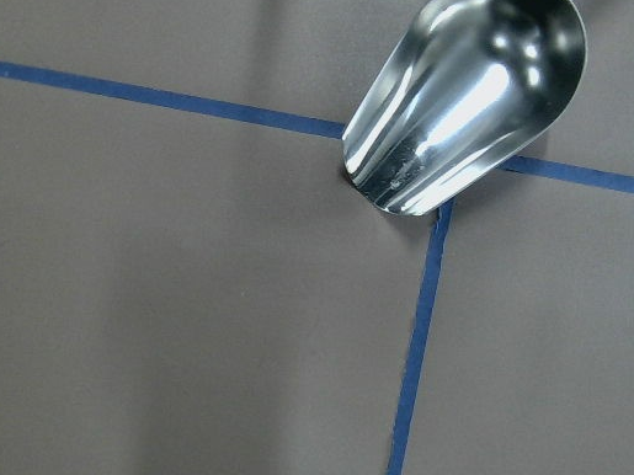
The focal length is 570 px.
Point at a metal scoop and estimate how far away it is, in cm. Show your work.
Pixel: (484, 69)
Edges: (399, 44), (538, 135)
Span in the image = √((538 − 399)² + (135 − 44)²) = 166 px
Physical span ≈ 9.5 cm
Depth = focal length × physical span ÷ span in the image = 570 × 9.5 ÷ 166 = 32.6 cm
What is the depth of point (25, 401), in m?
0.362
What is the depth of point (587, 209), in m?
0.354
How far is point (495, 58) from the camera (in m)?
0.332
